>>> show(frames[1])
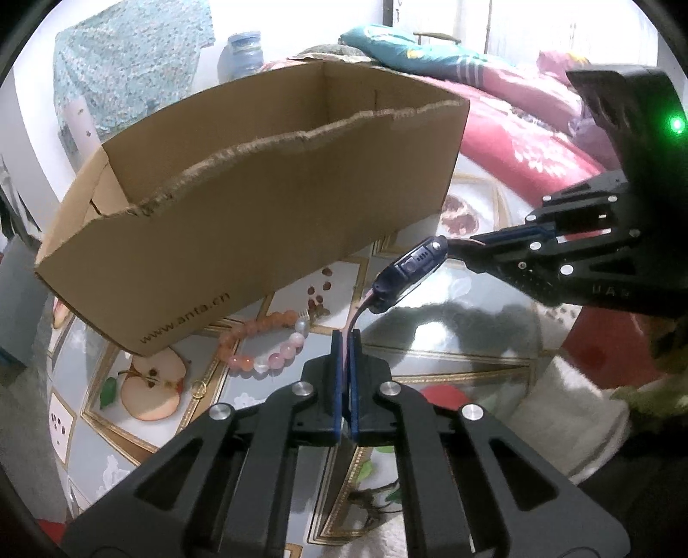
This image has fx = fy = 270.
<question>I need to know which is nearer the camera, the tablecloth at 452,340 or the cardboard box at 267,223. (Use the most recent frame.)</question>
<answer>cardboard box</answer>
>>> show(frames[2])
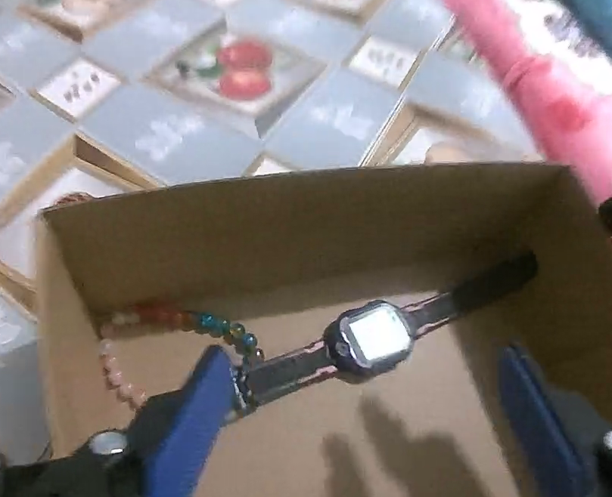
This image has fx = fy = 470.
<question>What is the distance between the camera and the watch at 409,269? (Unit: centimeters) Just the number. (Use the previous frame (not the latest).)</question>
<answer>12.6</answer>
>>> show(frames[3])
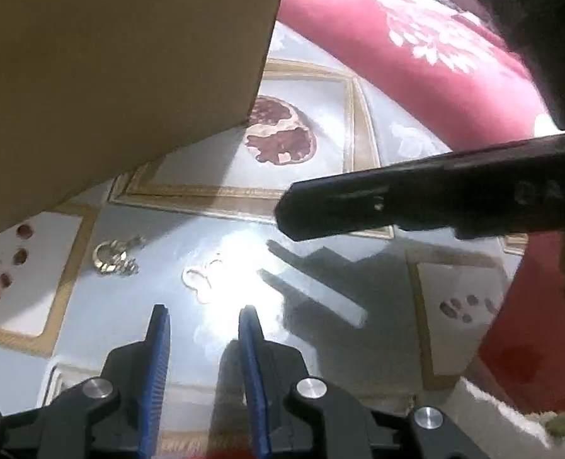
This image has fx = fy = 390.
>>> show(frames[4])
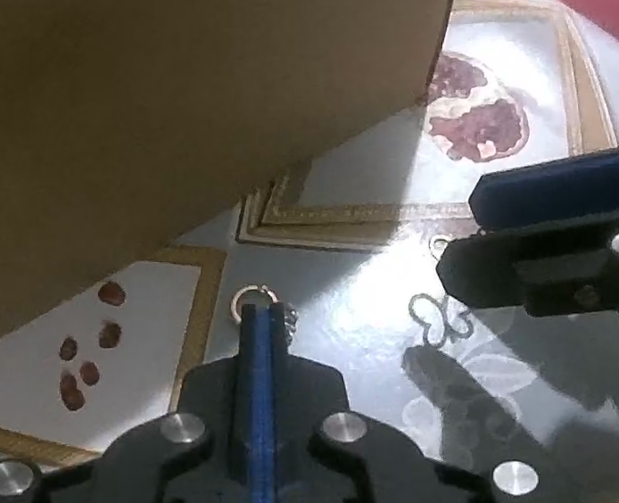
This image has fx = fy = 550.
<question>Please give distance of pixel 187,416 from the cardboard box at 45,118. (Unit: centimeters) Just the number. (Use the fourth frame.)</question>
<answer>6.1</answer>
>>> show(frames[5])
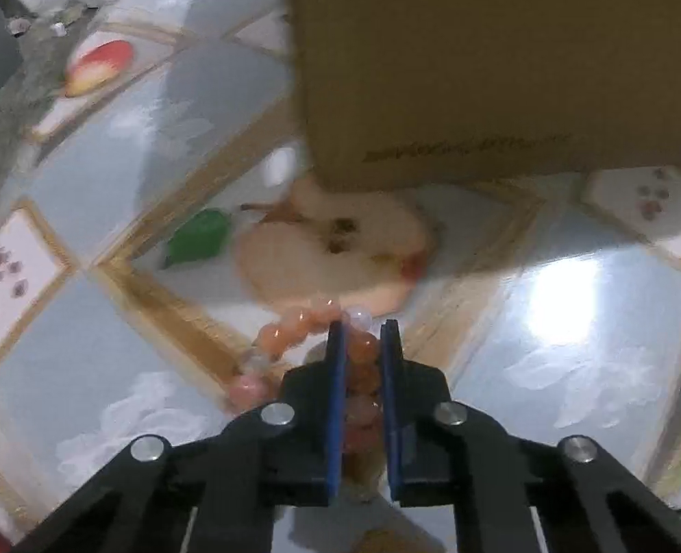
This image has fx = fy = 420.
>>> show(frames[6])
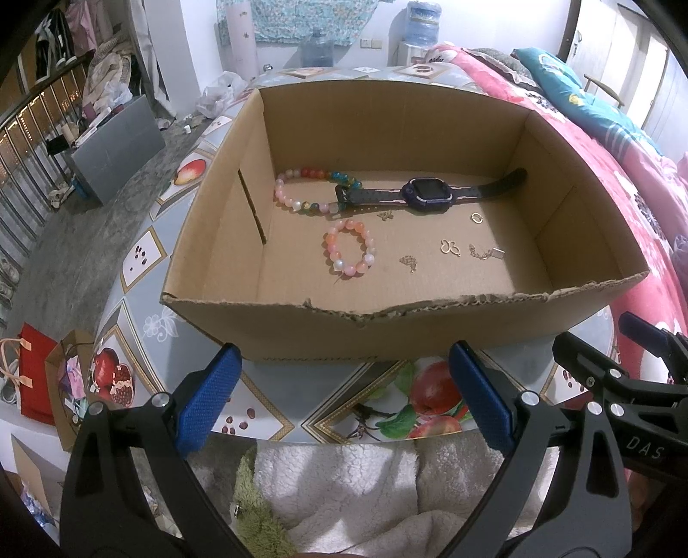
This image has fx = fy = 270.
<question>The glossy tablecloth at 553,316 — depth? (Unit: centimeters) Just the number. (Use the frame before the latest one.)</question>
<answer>13.3</answer>
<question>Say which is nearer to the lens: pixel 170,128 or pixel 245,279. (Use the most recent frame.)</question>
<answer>pixel 245,279</answer>
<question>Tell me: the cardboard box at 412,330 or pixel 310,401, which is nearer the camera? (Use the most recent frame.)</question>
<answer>cardboard box at 412,330</answer>
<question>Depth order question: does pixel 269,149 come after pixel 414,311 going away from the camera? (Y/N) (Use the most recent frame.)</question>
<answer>Y</answer>
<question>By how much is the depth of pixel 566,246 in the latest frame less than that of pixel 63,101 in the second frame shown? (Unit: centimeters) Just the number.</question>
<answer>14.7</answer>
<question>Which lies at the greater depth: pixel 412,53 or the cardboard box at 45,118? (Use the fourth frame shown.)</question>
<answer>pixel 412,53</answer>
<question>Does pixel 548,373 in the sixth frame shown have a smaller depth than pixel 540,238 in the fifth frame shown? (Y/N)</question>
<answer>N</answer>
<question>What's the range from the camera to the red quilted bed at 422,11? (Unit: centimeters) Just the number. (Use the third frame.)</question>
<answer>36.7</answer>
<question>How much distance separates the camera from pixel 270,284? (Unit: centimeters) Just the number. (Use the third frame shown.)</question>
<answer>15.1</answer>
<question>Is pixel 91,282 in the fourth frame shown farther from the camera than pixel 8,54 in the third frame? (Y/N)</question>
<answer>Y</answer>
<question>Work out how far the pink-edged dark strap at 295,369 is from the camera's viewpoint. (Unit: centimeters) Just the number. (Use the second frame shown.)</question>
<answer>26.6</answer>
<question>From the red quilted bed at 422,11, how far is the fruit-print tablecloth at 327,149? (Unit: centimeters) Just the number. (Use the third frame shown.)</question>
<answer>28.8</answer>
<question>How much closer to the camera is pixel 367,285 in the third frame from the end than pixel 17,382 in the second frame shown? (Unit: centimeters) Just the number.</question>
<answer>8.2</answer>
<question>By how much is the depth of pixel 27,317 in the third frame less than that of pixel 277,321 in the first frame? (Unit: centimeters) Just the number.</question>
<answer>5.6</answer>
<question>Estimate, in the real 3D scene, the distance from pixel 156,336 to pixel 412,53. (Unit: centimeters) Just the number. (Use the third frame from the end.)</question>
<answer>11.7</answer>
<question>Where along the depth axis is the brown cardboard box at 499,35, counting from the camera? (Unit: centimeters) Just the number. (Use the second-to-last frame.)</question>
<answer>9.5</answer>
